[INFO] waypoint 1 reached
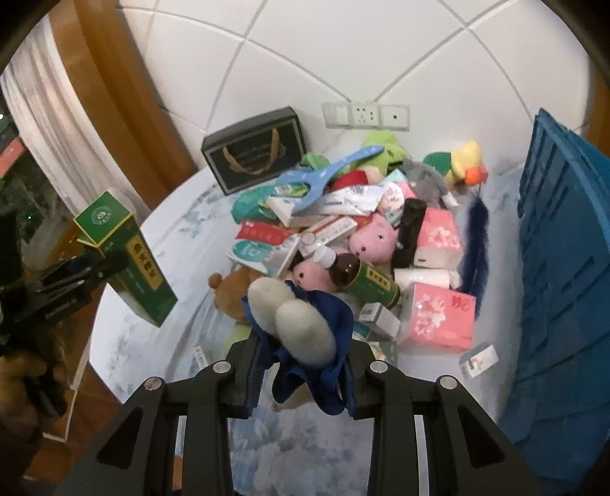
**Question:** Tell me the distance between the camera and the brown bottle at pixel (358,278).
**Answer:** 306 millimeters

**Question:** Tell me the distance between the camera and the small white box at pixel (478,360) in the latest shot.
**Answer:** 262 millimeters

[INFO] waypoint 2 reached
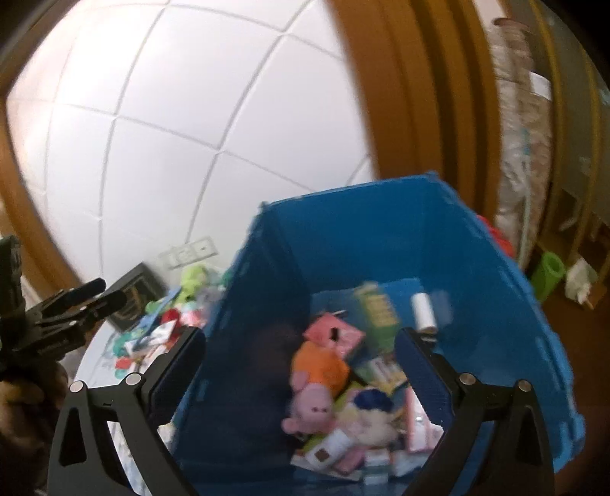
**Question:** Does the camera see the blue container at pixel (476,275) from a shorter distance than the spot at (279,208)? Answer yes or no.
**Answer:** yes

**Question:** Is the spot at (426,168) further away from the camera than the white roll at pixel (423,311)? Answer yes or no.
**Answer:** yes

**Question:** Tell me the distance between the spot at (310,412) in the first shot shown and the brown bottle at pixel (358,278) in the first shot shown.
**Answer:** 219 millimeters

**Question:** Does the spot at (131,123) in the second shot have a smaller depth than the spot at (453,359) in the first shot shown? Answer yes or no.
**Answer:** no

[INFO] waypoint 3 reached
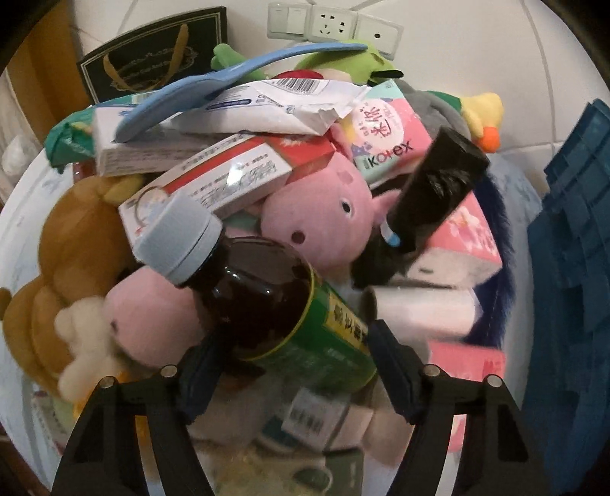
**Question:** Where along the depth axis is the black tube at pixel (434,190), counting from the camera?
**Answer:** 110 millimeters

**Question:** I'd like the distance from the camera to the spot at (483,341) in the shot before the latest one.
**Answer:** 253 millimeters

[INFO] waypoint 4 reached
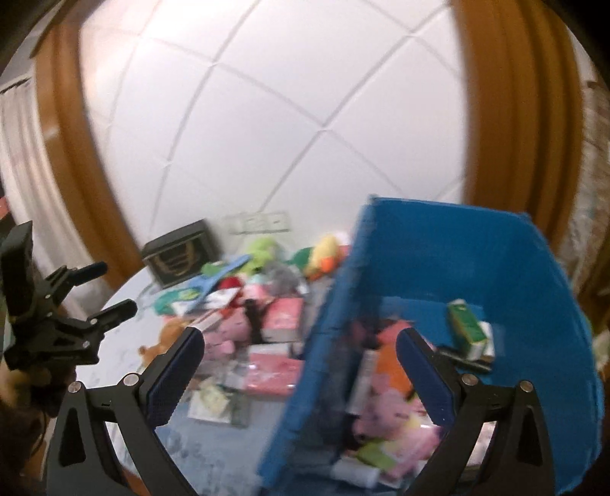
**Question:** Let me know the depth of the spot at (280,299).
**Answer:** 632 millimeters

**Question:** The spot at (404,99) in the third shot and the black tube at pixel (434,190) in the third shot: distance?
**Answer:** 114 millimeters

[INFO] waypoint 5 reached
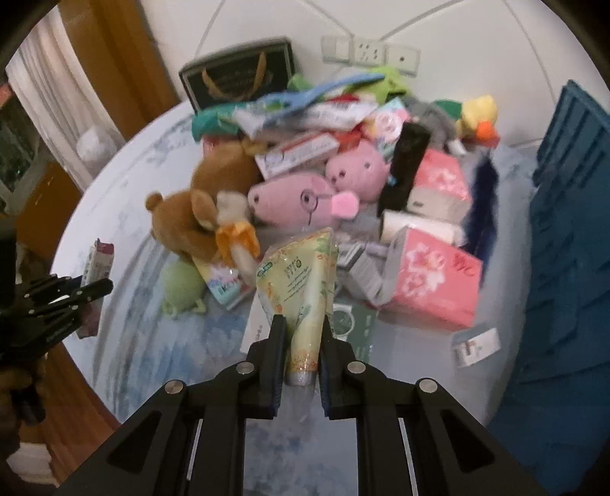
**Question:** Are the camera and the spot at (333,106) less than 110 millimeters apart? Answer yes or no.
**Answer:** no

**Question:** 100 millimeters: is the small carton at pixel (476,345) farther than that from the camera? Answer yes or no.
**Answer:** yes

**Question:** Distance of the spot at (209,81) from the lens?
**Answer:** 415 millimeters

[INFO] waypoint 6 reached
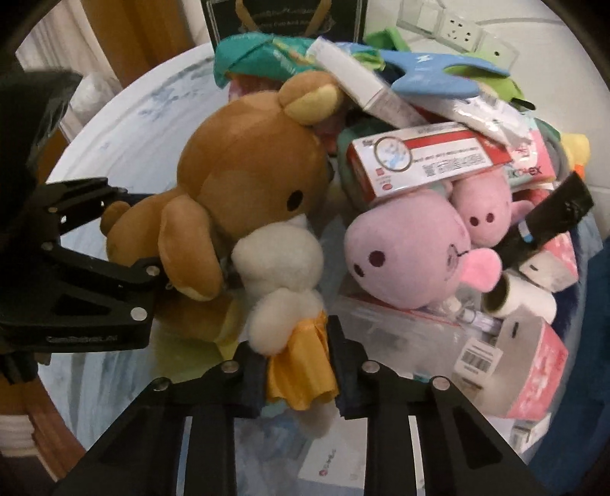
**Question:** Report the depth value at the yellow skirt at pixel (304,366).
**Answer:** 83 millimeters

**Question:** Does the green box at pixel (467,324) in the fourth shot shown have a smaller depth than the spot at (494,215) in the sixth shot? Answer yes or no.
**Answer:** no

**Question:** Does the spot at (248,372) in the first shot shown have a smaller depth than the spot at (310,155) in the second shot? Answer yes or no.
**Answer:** yes

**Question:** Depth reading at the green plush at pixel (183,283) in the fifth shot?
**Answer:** 275 millimeters

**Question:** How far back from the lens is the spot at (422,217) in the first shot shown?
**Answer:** 321 millimeters

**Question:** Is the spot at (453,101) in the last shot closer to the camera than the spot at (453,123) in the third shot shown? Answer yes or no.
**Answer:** yes

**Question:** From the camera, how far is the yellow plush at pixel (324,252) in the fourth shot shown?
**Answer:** 683 millimeters

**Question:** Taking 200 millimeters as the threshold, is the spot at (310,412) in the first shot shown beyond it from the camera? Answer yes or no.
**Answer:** yes

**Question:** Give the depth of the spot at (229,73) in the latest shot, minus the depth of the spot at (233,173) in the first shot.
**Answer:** -504 millimeters

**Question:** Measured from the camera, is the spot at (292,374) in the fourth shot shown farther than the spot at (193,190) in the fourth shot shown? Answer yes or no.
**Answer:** no

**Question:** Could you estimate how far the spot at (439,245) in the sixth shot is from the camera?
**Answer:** 116 millimeters

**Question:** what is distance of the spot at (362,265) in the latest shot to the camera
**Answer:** 111 millimeters

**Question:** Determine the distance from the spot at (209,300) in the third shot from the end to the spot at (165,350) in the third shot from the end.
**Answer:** 184 millimeters

